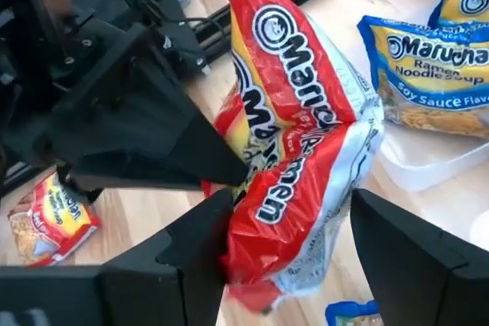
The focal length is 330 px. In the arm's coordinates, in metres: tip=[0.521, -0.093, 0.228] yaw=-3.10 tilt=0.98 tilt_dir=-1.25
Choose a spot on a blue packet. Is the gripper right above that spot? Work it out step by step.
Blue packet: at (347, 312)
Spot straight below the gripper: (294, 204)
Offset right in the image ≈ -0.019 m (measured parallel to the ground, though from here the point appears right of the landing spot)
Offset up in the image ≈ -0.014 m
Image right, in the arm's axes = (cos(yaw), sin(yaw)) = (cos(-3.10), sin(-3.10)) = (-0.999, -0.042)
Image up, in the arm's axes = (-sin(yaw), cos(yaw)) = (0.042, -0.999)
Move = offset right · image right + offset up · image up = -0.019 · (-0.999, -0.042) + (-0.014) · (0.042, -0.999) = (0.018, 0.015) m
Target = tip + move = (0.521, -0.093) + (0.018, 0.015) = (0.539, -0.078) m
Distance to move = √(0.018² + 0.015²) = 0.023 m
Lined up (within 0.02 m)? 0.023 ≥ 0.02, so no
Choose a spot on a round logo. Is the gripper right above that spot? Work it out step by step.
Round logo: at (274, 22)
Spot straight below the gripper: (294, 204)
Offset right in the image ≈ 0.006 m (measured parallel to the ground, though from here the point appears left of the landing spot)
Offset up in the image ≈ 0.051 m
Image right, in the arm's axes = (cos(yaw), sin(yaw)) = (cos(-3.10), sin(-3.10)) = (-0.999, -0.042)
Image up, in the arm's axes = (-sin(yaw), cos(yaw)) = (0.042, -0.999)
Move = offset right · image right + offset up · image up = 0.006 · (-0.999, -0.042) + 0.051 · (0.042, -0.999) = (-0.004, -0.051) m
Target = tip + move = (0.521, -0.093) + (-0.004, -0.051) = (0.517, -0.144) m
Distance to move = √((-0.004)² + (-0.051)²) = 0.051 m
Lined up (within 0.02 m)? 0.051 ≥ 0.02, so no
